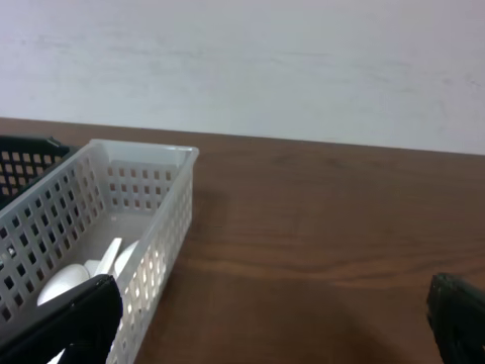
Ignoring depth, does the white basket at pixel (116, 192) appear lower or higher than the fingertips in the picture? In the picture, the white basket at pixel (116, 192) appears higher than the fingertips.
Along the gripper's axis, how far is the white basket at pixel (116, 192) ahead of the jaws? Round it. Looks like 0.27 meters.
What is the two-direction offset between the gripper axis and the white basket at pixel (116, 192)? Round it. Shift 0.18 meters left and 0.10 meters down.
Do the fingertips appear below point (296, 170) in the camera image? Yes.
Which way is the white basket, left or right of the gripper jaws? Left, that's it.
